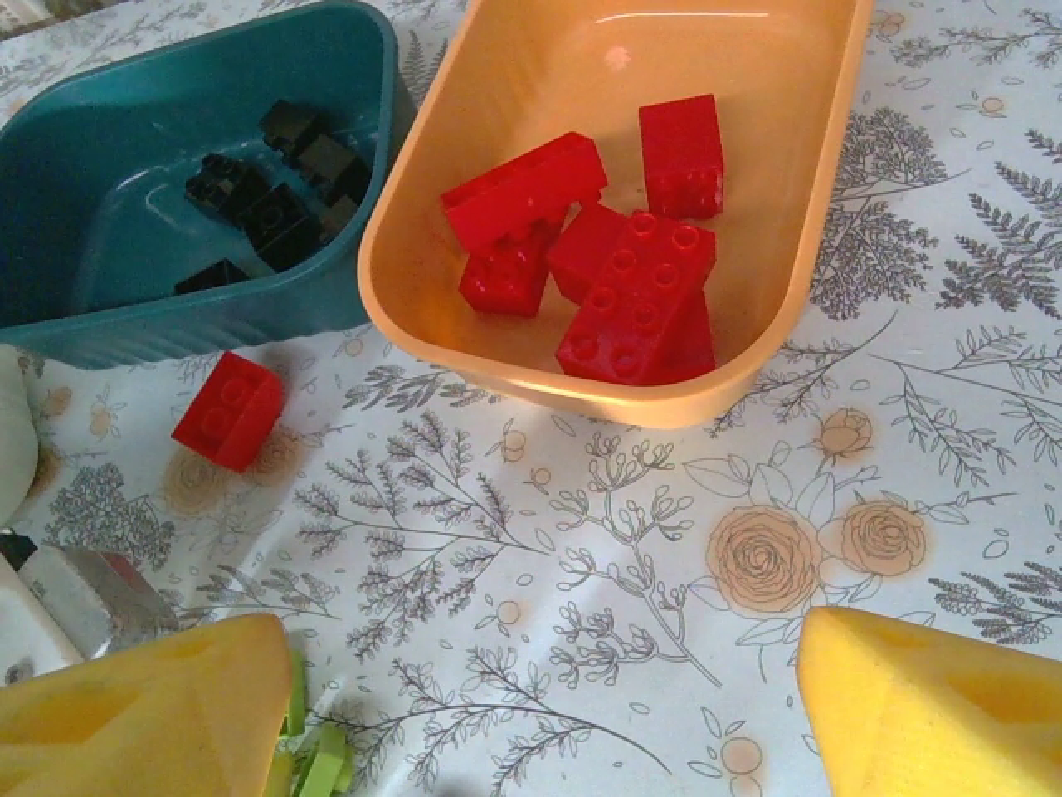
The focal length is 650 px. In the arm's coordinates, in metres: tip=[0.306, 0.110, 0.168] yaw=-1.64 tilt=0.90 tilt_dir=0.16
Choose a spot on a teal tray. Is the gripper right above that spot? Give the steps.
Teal tray: pixel (151, 185)
Spot straight below the gripper: (663, 671)
Error right in the picture ≈ -0.282 m
Error up in the picture ≈ 0.284 m
Picture right, in the arm's axes = (cos(yaw), sin(yaw)) = (cos(-1.64), sin(-1.64)) = (-0.069, -0.998)
Picture up, in the arm's axes = (-sin(yaw), cos(yaw)) = (0.998, -0.069)
Move = error right × picture right + error up × picture up = -0.282 × (-0.069, -0.998) + 0.284 × (0.998, -0.069) = (0.303, 0.262) m
Goal = tip + move = (0.306, 0.110) + (0.303, 0.262) = (0.609, 0.372) m
Length of the move = √(0.303² + 0.262²) = 0.401 m
Lined up (within 0.02 m)? 0.401 ≥ 0.02, so no
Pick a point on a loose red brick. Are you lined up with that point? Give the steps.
Loose red brick: pixel (229, 410)
Spot straight below the gripper: (663, 671)
Error right in the picture ≈ -0.182 m
Error up in the picture ≈ 0.115 m
Picture right, in the arm's axes = (cos(yaw), sin(yaw)) = (cos(-1.64), sin(-1.64)) = (-0.069, -0.998)
Picture up, in the arm's axes = (-sin(yaw), cos(yaw)) = (0.998, -0.069)
Move = error right × picture right + error up × picture up = -0.182 × (-0.069, -0.998) + 0.115 × (0.998, -0.069) = (0.127, 0.174) m
Goal = tip + move = (0.306, 0.110) + (0.127, 0.174) = (0.433, 0.284) m
Length of the move = √(0.127² + 0.174²) = 0.215 m
Lined up (within 0.02 m)? 0.215 ≥ 0.02, so no
